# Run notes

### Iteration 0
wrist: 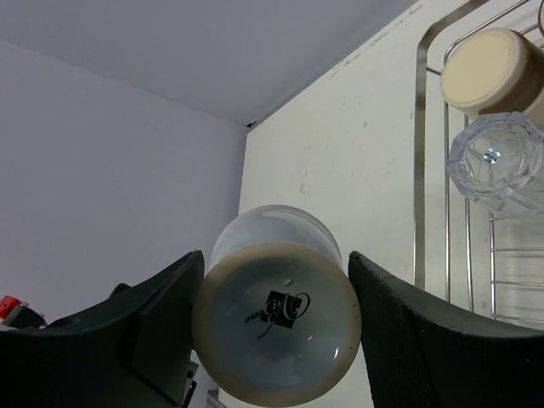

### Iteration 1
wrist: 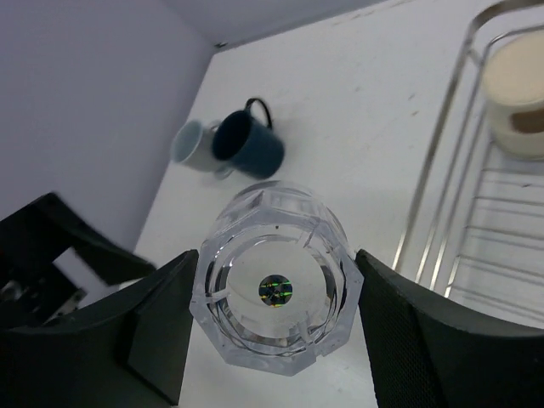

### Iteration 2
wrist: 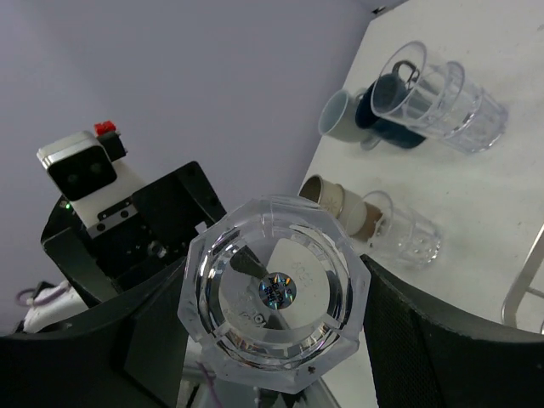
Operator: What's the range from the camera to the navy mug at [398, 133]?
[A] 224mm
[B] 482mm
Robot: B
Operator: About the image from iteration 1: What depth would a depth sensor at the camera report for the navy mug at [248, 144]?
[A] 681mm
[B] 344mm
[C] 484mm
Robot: C
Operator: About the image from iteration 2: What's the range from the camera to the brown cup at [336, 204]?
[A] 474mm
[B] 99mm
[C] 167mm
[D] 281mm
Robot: A
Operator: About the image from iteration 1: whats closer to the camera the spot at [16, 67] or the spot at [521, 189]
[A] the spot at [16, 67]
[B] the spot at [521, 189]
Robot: B
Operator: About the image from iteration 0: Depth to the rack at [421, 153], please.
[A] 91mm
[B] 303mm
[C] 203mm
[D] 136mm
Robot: B
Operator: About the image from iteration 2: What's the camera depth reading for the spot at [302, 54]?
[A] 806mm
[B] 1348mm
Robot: A
